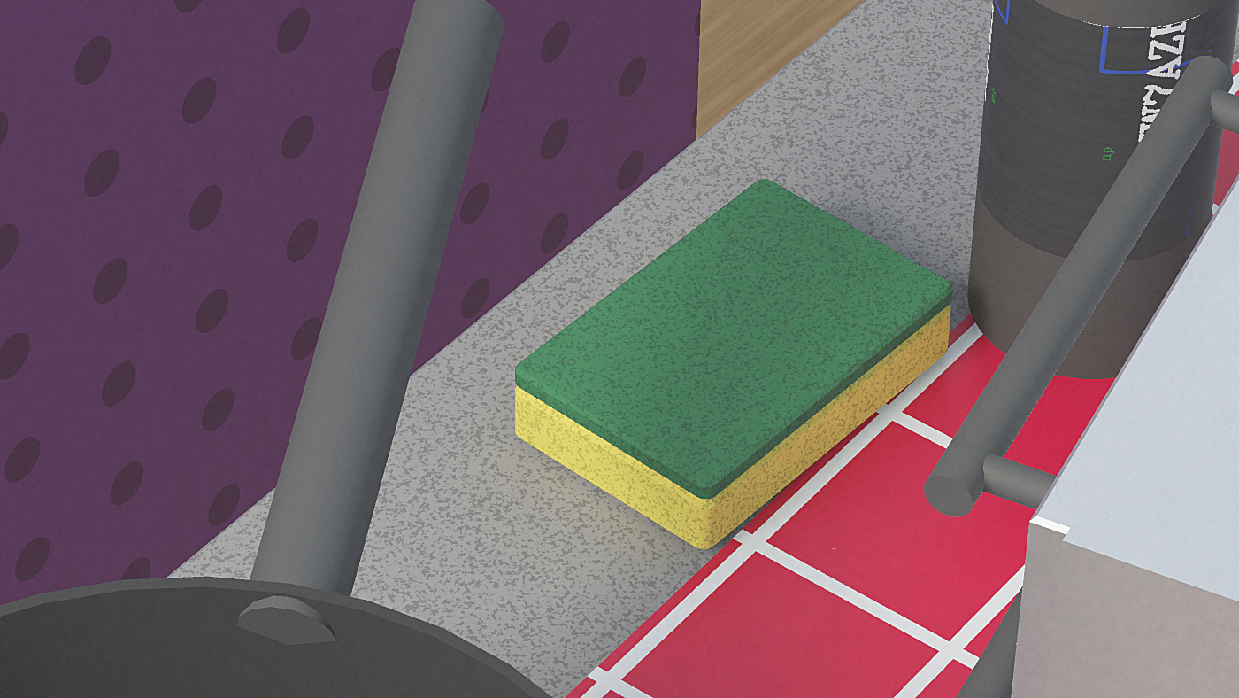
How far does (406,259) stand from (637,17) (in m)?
0.774

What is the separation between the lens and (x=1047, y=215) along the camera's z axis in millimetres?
1160

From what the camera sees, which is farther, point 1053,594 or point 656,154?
point 656,154

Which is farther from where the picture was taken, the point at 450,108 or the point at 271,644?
the point at 450,108

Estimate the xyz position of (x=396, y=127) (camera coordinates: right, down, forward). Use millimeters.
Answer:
(-50, -50, 1050)

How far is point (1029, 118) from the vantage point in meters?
1.145

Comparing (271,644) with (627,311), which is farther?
(627,311)

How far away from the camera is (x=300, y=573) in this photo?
38.51 inches

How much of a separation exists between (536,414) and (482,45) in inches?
4.97

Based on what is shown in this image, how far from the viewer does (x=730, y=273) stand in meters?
1.184

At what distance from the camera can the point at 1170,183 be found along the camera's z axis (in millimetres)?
1025

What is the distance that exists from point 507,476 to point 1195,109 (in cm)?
21.9

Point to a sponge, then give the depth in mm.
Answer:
(732, 361), 1160 mm

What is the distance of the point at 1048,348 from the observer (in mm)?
979

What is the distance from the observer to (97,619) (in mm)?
978

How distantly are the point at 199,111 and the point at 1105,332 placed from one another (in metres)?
0.481

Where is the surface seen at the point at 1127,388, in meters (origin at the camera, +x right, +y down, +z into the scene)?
(0.100, 0.008, 0.918)

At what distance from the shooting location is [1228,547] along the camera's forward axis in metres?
0.870
